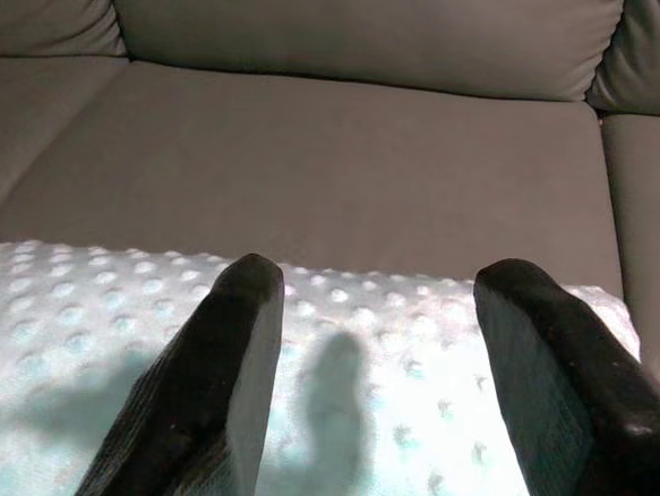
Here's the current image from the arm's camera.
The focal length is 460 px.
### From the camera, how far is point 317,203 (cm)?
40.4 centimetres.

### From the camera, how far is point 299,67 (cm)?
50.0 centimetres.

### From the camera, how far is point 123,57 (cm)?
60.1 centimetres.

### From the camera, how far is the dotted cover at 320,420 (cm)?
14.0 centimetres.

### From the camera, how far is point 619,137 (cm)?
43.9 centimetres.

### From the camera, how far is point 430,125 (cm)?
44.8 centimetres.

